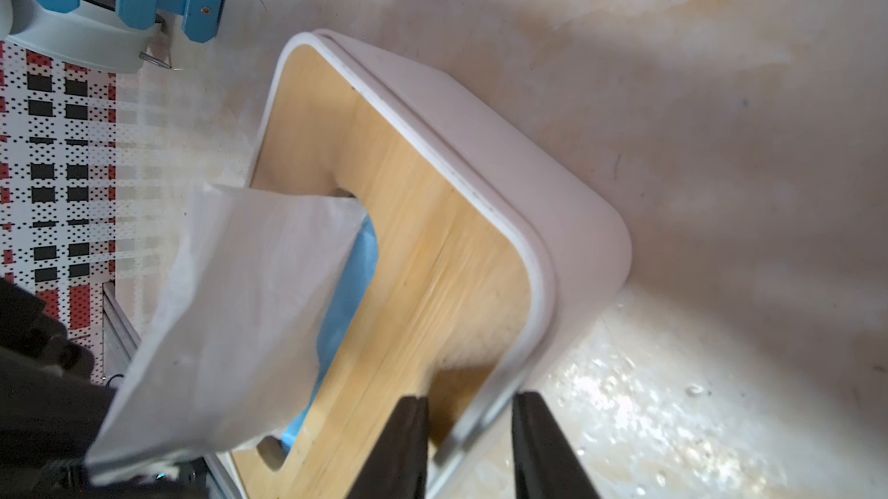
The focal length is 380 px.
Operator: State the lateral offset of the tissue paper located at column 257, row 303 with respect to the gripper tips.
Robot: 0.056 m to the left.
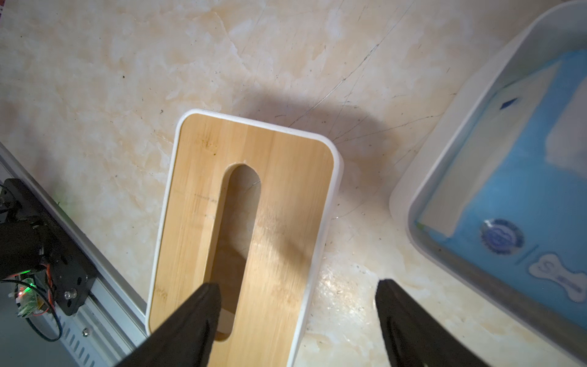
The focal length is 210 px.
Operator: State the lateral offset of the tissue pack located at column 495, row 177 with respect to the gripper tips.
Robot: 0.089 m to the right.
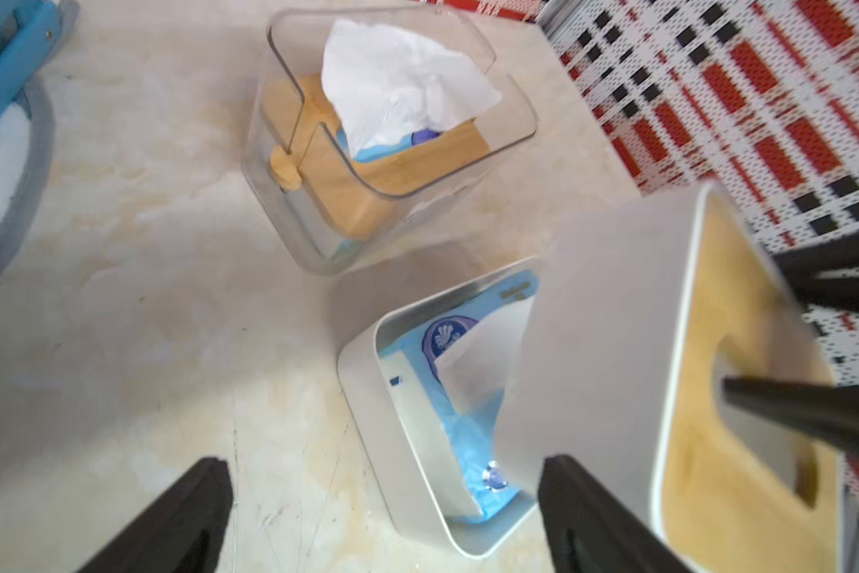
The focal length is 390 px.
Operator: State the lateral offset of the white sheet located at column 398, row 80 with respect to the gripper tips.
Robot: 0.011 m to the right.
